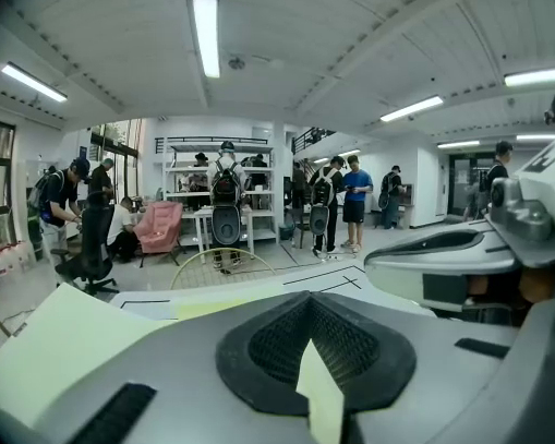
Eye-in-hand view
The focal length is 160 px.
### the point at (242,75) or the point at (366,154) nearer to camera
The point at (242,75)

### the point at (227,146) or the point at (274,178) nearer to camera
The point at (227,146)

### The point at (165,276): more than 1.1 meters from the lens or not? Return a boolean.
True

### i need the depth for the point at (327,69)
Approx. 1.72 meters

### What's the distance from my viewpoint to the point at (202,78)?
Approx. 1.85 meters

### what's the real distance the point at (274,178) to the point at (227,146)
Approx. 1.43 meters

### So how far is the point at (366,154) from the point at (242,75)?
Approx. 4.53 meters

